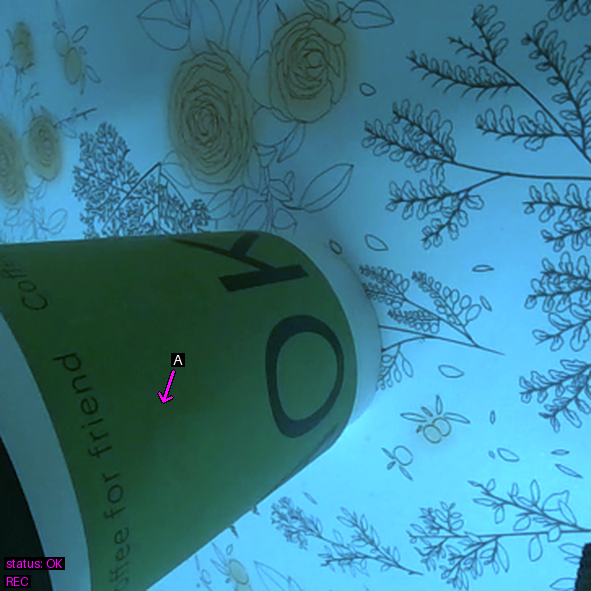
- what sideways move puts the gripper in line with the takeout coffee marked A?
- Left 2.2cm.
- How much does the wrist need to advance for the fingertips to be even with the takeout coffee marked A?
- 2.6cm.
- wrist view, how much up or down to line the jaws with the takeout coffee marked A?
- Up 1.4cm.
